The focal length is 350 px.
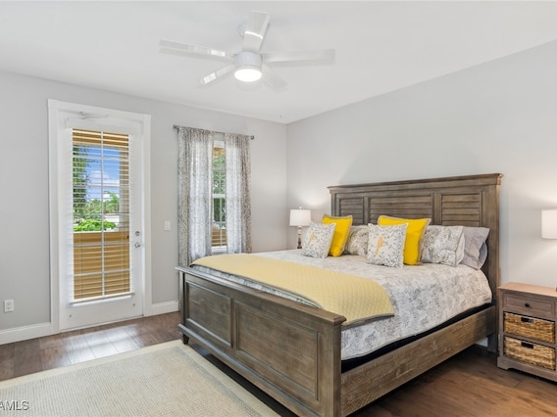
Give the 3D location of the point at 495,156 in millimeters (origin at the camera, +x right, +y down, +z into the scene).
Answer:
(2031, -490, 3272)

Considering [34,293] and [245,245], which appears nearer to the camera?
[34,293]

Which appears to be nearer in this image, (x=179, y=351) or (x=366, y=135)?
(x=179, y=351)

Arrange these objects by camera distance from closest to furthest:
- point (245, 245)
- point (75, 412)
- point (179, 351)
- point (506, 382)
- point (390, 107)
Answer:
point (75, 412) < point (506, 382) < point (179, 351) < point (390, 107) < point (245, 245)

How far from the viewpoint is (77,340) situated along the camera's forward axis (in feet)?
11.5

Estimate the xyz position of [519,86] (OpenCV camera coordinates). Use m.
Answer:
(2.14, -1.09, 3.11)

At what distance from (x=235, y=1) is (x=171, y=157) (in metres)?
2.52

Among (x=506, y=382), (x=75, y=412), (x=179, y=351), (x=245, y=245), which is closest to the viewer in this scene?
(x=75, y=412)

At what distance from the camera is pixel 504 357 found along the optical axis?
2.85 metres

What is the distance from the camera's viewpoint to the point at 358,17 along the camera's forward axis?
248 cm

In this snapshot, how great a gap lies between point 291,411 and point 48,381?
1.91 metres

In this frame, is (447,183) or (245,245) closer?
(447,183)

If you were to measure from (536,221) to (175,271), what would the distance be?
12.9ft

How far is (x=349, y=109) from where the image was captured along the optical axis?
4621 millimetres

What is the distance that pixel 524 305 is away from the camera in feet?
8.97

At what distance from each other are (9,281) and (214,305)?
2203 mm

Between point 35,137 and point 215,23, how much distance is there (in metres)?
2.36

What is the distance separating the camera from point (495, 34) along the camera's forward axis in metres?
2.76

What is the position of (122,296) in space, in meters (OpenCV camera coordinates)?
(-1.87, 1.05, 4.12)

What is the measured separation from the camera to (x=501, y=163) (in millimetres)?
3231

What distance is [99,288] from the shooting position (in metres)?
3.96

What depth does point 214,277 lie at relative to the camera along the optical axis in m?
2.92

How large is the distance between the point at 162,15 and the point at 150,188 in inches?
89.1
